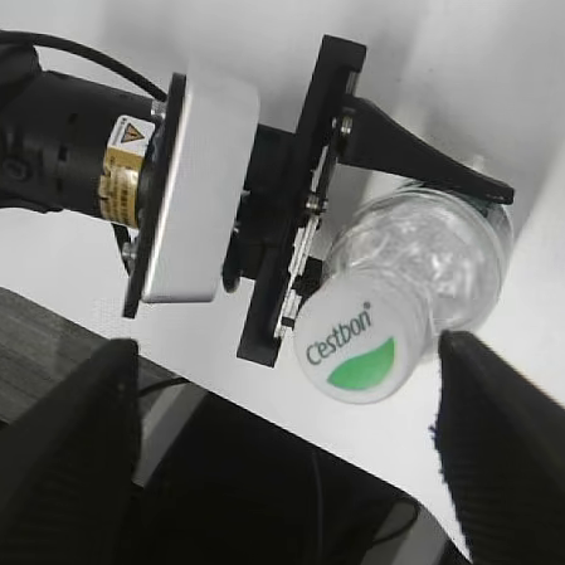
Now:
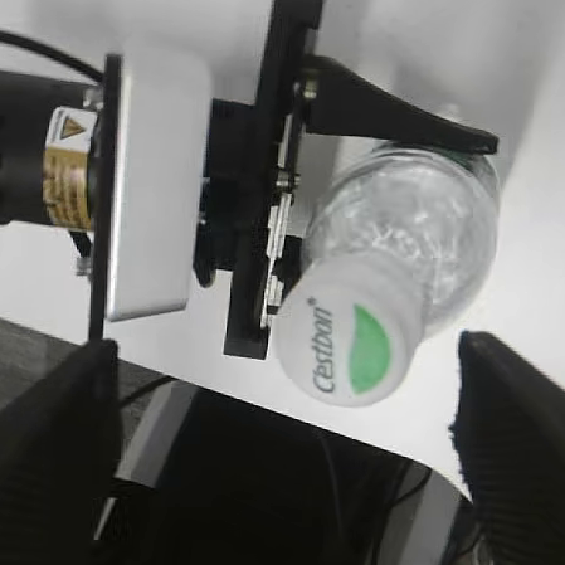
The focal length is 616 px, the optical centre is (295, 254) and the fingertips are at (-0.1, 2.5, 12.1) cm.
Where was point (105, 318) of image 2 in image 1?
[140, 300]
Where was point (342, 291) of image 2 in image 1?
[356, 301]
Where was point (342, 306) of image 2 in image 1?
[355, 314]
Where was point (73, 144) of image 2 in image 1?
[131, 148]
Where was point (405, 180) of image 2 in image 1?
[424, 215]
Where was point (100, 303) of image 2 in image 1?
[138, 286]
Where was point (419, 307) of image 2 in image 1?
[423, 325]
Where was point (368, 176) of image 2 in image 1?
[390, 208]
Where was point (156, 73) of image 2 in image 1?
[215, 94]
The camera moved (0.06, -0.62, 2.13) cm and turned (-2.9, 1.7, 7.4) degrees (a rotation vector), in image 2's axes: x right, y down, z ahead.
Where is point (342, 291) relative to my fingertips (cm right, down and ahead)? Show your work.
Same point in image 1: (356, 301)
Lens distortion: small
Without the rotation = (356, 301) rotated by (2.9, -1.7, -7.4) degrees = (341, 263)
Disparity in y = 263 - 291 = -28 px
Pixels from centre = 263 - 254 = 9 px
Depth = (focal length · move down - pixels from centre · move ahead) / disparity = (616 · (-0.62) - 9 · 2.13) / (-28) = (-381.92 - 19.17) / (-28) = -401.09 / (-28) = 14.3 cm
Right of the camera = (x - centre x) · depth / focal length = (342 - 295) · 14.3 / 616 = 1.1 cm
Down from the camera = (y - centre y) · depth / focal length = (291 - 254) · 14.3 / 616 = 0.9 cm
Offset = (right, down, depth) - fingertips = (1.1, 0.9, 14.3) - (-0.1, 2.5, 12.1) = (1.2, -1.6, 2.2) cm
If I closed now, would that point be between the fingertips? no
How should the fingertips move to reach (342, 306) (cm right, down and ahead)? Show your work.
Same point in image 1: (355, 314)
Lens distortion: small
Without the rotation = (355, 314) rotated by (2.9, -1.7, -7.4) degrees = (342, 276)
Disparity in y = 276 - 306 = -30 px
Pixels from centre = 276 - 254 = 22 px
Depth = (focal length · move down - pixels from centre · move ahead) / disparity = (616 · (-0.62) - 22 · 2.13) / (-30) = (-381.92 - 46.86) / (-30) = -428.78 / (-30) = 14.3 cm
Right of the camera = (x - centre x) · depth / focal length = (342 - 295) · 14.3 / 616 = 1.1 cm
Down from the camera = (y - centre y) · depth / focal length = (306 - 254) · 14.3 / 616 = 1.2 cm
Offset = (right, down, depth) - fingertips = (1.1, 1.2, 14.3) - (-0.1, 2.5, 12.1) = (1.2, -1.3, 2.2) cm
If I closed now, would that point be between the fingertips? no
